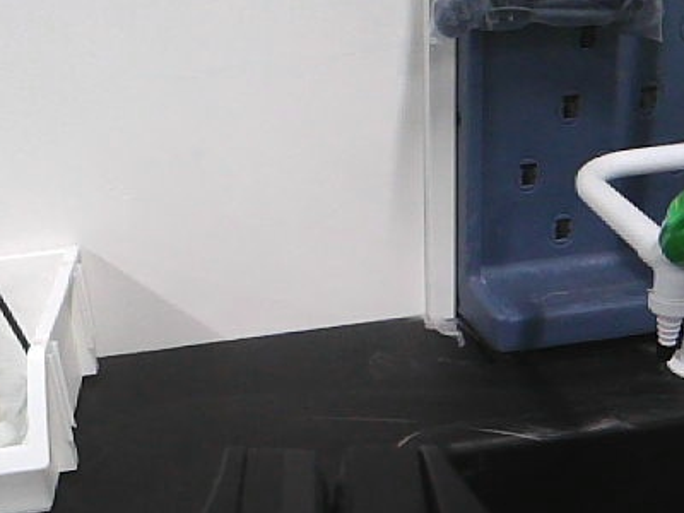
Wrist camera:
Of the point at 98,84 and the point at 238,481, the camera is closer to the point at 238,481.
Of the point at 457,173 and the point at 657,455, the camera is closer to the point at 657,455.
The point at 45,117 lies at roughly 688 mm from the camera.
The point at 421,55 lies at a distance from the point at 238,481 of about 652 mm.
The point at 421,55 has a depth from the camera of 719 mm.
